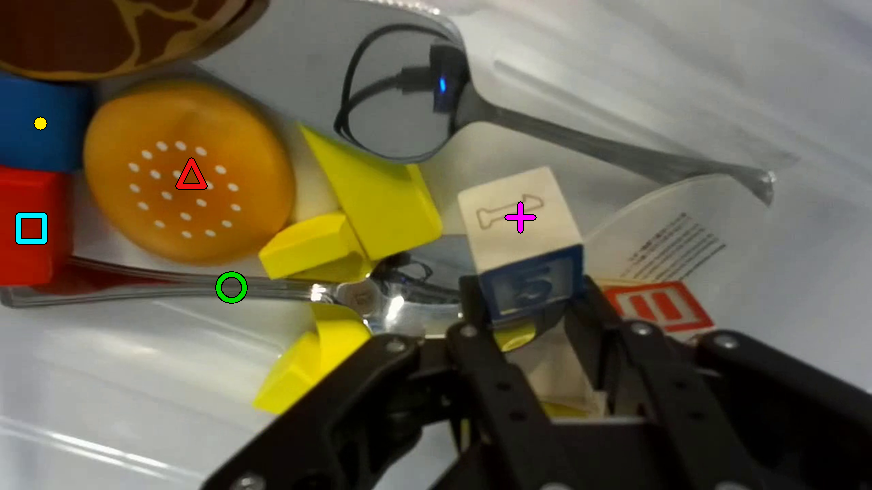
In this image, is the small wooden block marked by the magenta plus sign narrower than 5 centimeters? yes
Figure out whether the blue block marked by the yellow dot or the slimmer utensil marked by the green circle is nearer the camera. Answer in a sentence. For the slimmer utensil marked by the green circle versus the blue block marked by the yellow dot, closer to the camera is the blue block.
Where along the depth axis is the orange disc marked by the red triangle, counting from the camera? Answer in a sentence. The range from the camera to the orange disc marked by the red triangle is 17.4 centimeters.
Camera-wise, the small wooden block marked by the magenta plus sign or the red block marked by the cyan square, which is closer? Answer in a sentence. Of the red block marked by the cyan square and the small wooden block marked by the magenta plus sign, the one nearer the lens is the small wooden block.
